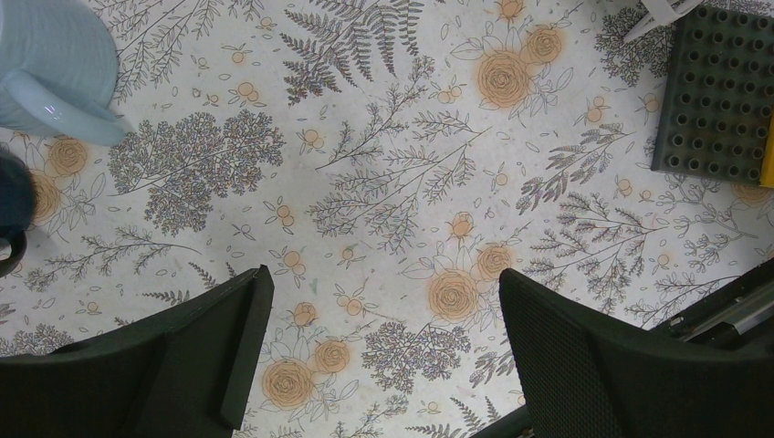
Scanning the photo bottom row first and moving up, which gets encountered later, the crowding blue mug at (12, 236) or the light blue ribbed mug at (57, 46)? -> the light blue ribbed mug
Calling sorted(objects, key=lambda o: o.y) on pixel coordinates with y pointing down, which is first, the crowding blue mug at (12, 236) or the light blue ribbed mug at (57, 46)? -> the light blue ribbed mug
